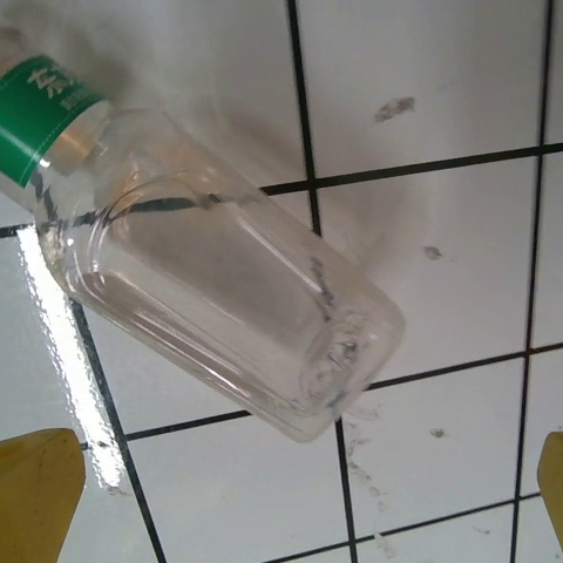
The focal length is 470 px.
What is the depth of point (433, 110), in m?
0.182
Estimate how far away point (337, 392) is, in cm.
22.0
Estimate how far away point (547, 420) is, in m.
0.252
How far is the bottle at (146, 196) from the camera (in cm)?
17.6
